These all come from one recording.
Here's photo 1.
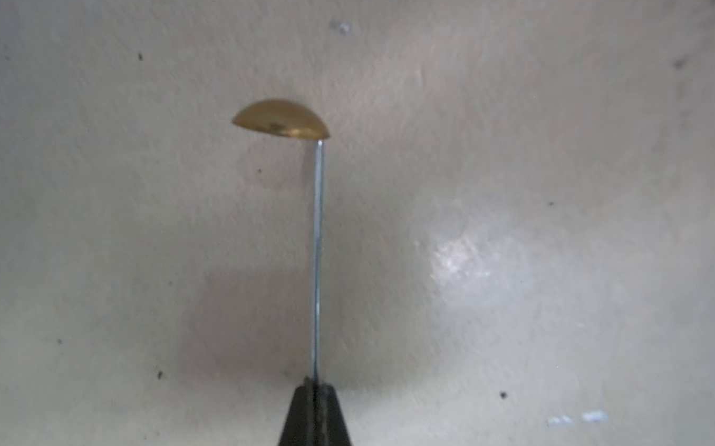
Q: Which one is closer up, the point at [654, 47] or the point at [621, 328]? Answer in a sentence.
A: The point at [654, 47] is in front.
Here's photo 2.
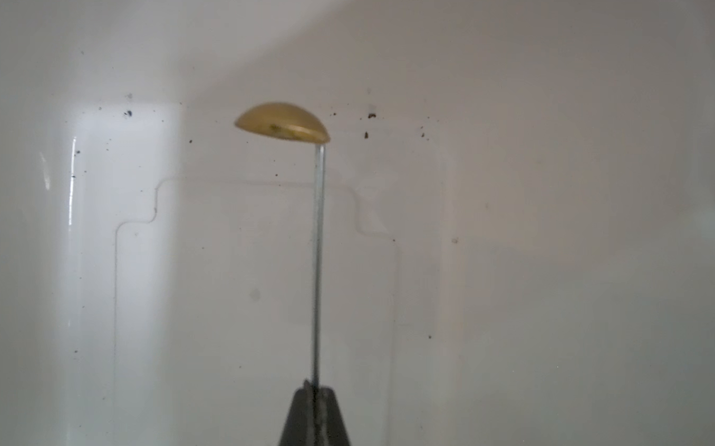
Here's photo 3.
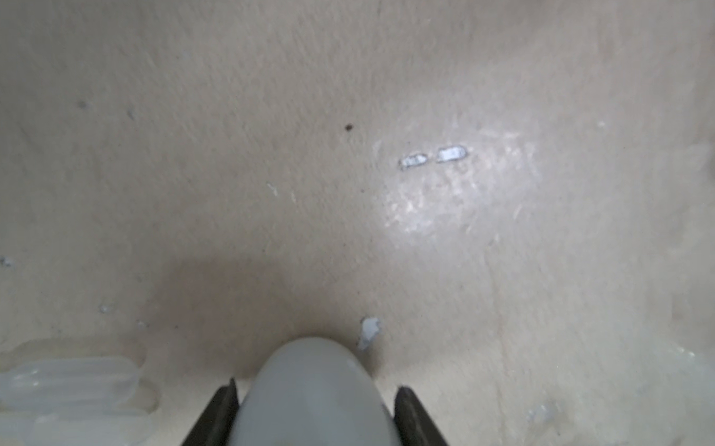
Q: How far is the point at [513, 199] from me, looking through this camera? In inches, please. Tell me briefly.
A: Around 3.8 in.
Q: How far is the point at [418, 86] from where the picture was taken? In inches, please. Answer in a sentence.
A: The camera is 3.3 in from the point at [418, 86].
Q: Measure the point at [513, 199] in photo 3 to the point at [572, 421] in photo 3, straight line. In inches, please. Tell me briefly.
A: Roughly 3.2 in.
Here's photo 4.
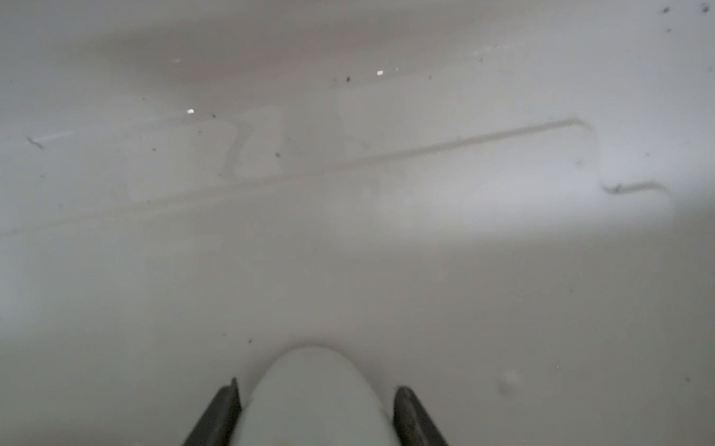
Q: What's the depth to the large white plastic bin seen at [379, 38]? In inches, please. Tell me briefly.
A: Around 3.3 in.
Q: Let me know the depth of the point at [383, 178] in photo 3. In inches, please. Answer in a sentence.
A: I'd say 3.5 in.
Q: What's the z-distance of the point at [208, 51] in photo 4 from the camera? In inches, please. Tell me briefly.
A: Estimated at 3.1 in.
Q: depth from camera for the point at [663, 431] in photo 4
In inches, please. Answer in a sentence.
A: The depth is 4.7 in.
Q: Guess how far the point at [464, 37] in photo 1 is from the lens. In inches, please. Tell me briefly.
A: 3.1 in.
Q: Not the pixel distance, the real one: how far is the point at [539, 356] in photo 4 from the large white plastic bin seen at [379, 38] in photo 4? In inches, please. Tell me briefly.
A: Approximately 3.7 in.
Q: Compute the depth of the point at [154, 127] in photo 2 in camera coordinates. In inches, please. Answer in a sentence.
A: Its depth is about 6.1 in.
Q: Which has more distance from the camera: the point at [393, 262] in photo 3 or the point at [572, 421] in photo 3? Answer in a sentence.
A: My answer is the point at [572, 421] in photo 3.
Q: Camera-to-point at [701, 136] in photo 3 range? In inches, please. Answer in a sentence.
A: The depth is 3.9 in.
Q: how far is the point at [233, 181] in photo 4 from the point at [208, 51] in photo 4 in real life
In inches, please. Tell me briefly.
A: Just about 1.2 in.
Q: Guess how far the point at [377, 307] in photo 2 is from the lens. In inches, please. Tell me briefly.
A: Roughly 6.7 in from the viewpoint.
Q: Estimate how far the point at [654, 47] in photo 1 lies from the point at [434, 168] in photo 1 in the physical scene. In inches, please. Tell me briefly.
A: Straight line: 2.0 in.
